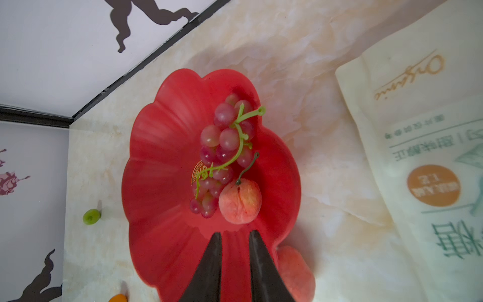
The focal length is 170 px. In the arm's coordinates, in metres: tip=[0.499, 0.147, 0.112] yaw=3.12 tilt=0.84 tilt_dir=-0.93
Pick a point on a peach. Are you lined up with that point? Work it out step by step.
Peach: pixel (240, 201)
Spot straight below the gripper: (272, 217)
Offset right in the picture ≈ -0.026 m
Offset up in the picture ≈ 0.011 m
Picture right, in the arm's axes = (cos(yaw), sin(yaw)) = (cos(3.12), sin(3.12)) = (-1.000, 0.022)
Picture up, in the arm's axes = (-sin(yaw), cos(yaw)) = (-0.022, -1.000)
Move = offset right × picture right + offset up × picture up = -0.026 × (-1.000, 0.022) + 0.011 × (-0.022, -1.000) = (0.026, -0.012) m
Target = tip + move = (0.499, 0.147) + (0.026, -0.012) = (0.525, 0.135) m
Distance to move = √(0.026² + (-0.012)²) = 0.029 m
Lined up (within 0.02 m)? 0.029 ≥ 0.02, so no
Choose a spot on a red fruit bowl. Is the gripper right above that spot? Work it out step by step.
Red fruit bowl: pixel (146, 182)
Spot straight below the gripper: (272, 217)
Offset right in the picture ≈ -0.207 m
Offset up in the picture ≈ 0.021 m
Picture right, in the arm's axes = (cos(yaw), sin(yaw)) = (cos(3.12), sin(3.12)) = (-1.000, 0.022)
Picture up, in the arm's axes = (-sin(yaw), cos(yaw)) = (-0.022, -1.000)
Move = offset right × picture right + offset up × picture up = -0.207 × (-1.000, 0.022) + 0.021 × (-0.022, -1.000) = (0.207, -0.026) m
Target = tip + move = (0.499, 0.147) + (0.207, -0.026) = (0.706, 0.121) m
Distance to move = √(0.207² + (-0.026)²) = 0.209 m
Lined up (within 0.02 m)? 0.209 ≥ 0.02, so no
